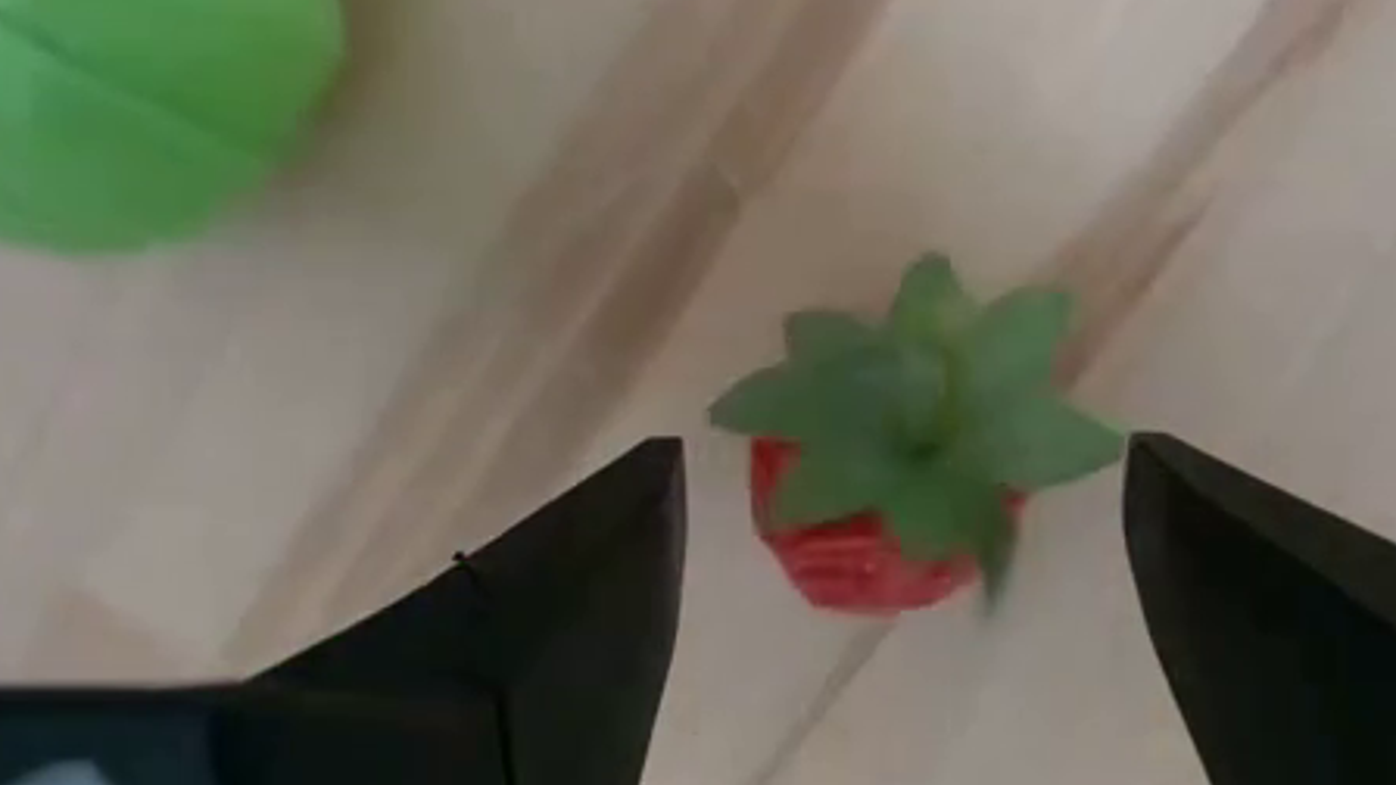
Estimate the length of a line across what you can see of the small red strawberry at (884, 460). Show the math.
True size ≈ 4.1 cm
Edges: (754, 518), (1050, 388)
Apparent size = √((1050 − 754)² + (518 − 388)²) = 323 px
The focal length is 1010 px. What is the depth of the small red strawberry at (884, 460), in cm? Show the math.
Depth = focal length × true size ÷ apparent size = 1010 × 4.1 ÷ 323 = 12.8 cm
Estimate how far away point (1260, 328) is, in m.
0.129
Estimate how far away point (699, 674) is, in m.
0.138
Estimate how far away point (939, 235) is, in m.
0.125
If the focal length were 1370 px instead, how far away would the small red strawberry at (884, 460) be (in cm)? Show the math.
Depth = focal length × true size ÷ apparent size = 1370 × 4.1 ÷ 323 = 17.4 cm
